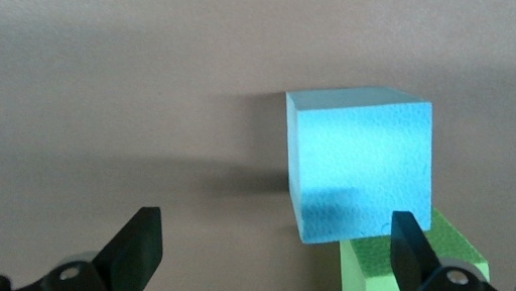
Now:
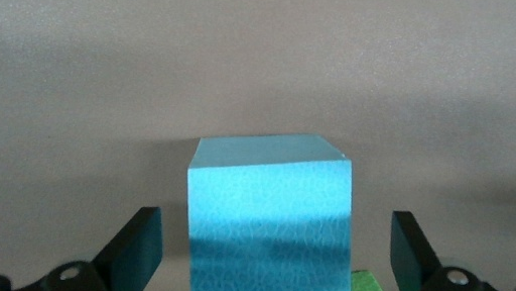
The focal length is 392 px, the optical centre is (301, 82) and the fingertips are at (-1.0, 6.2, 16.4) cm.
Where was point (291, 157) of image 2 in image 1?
[379, 101]
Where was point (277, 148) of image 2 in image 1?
[360, 96]
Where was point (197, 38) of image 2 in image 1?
[279, 3]
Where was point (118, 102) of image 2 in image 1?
[215, 62]
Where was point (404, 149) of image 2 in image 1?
[464, 98]
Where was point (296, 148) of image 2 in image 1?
[377, 96]
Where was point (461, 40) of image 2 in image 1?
out of view
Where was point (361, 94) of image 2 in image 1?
[425, 49]
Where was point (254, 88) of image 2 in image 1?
[331, 46]
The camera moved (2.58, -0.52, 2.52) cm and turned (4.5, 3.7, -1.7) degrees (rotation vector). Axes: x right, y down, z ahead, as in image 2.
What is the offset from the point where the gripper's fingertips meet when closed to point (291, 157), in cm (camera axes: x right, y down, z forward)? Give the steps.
In image 1: (379, 101)
Lens distortion: small
Corrected for the turn = (379, 101) rotated by (-4.5, -3.7, 1.7) degrees = (352, 134)
Shift in x = 352 - 291 = 61 px
Pixels from centre = 352 - 301 = 51 px
Depth = (focal length * move right - pixels from centre * move ahead) / shift = (392 * 2.58 - 51 * 2.52) / 61 = (1011.36 - 128.52) / 61 = 882.84 / 61 = 14.5 cm
Right of the camera = (x - centre x) * depth / focal length = (291 - 301) * 14.5 / 392 = -0.4 cm
Down from the camera = (y - centre y) * depth / focal length = (157 - 82) * 14.5 / 392 = 2.8 cm
From the fingertips = (right, down, depth) - fingertips = (-0.4, 2.8, 14.5) - (-1.0, 6.2, 16.4) = (0.6, -3.4, -1.9) cm
Between the fingers? no
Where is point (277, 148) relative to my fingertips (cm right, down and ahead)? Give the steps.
In image 1: (360, 96)
Lens distortion: small
Corrected for the turn = (360, 96) rotated by (-4.5, -3.7, 1.7) degrees = (334, 128)
Shift in x = 334 - 277 = 57 px
Pixels from centre = 334 - 301 = 33 px
Depth = (focal length * move right - pixels from centre * move ahead) / shift = (392 * 2.58 - 33 * 2.52) / 57 = (1011.36 - 83.16) / 57 = 928.2 / 57 = 16.3 cm
Right of the camera = (x - centre x) * depth / focal length = (277 - 301) * 16.3 / 392 = -1.0 cm
Down from the camera = (y - centre y) * depth / focal length = (148 - 82) * 16.3 / 392 = 2.7 cm
From the fingertips = (right, down, depth) - fingertips = (-1.0, 2.7, 16.3) - (-1.0, 6.2, 16.4) = (0.0, -3.5, -0.1) cm
Between the fingers? no
